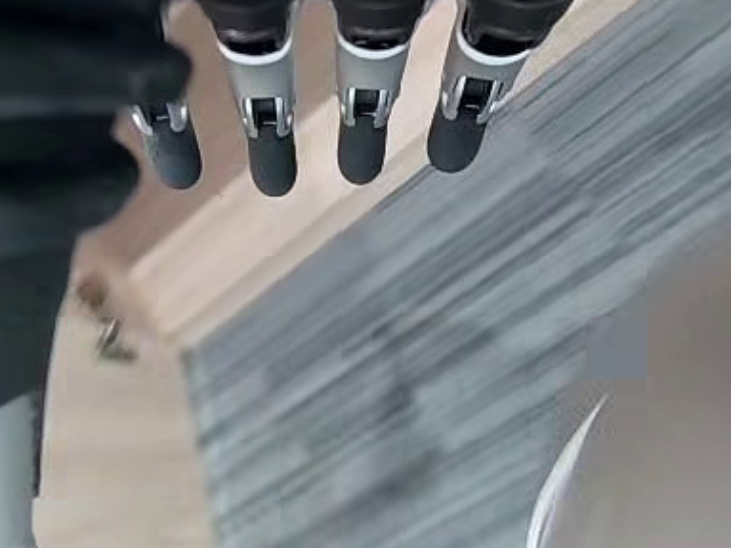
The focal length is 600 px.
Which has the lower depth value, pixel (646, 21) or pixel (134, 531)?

Pixel (134, 531).

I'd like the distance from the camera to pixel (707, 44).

25.8 inches.

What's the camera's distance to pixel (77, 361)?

20.7 inches.

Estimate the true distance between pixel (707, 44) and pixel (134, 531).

28.1 inches.

